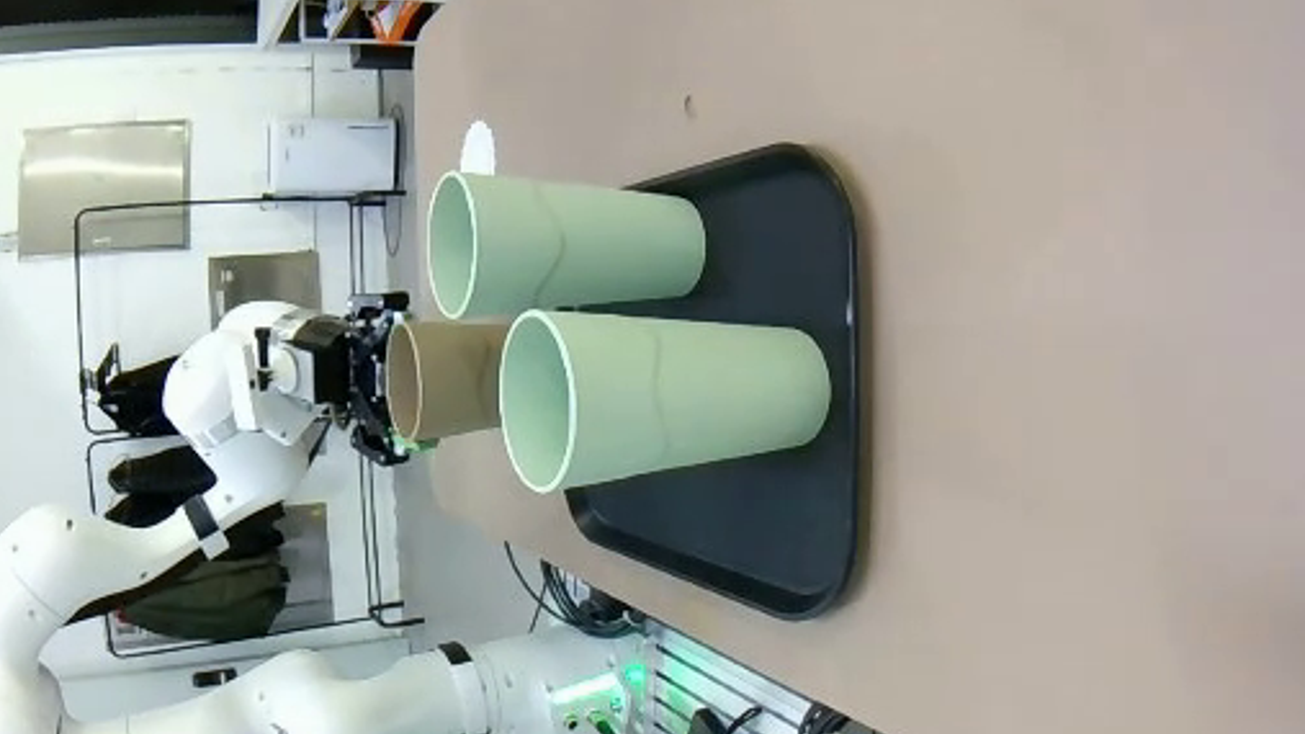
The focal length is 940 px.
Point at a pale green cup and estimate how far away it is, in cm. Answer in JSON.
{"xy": [606, 395], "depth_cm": 41.1}
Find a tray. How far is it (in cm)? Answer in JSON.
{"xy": [760, 531], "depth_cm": 55.0}
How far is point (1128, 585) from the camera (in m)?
0.320
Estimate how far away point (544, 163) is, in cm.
76.6
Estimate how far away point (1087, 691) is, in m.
0.342
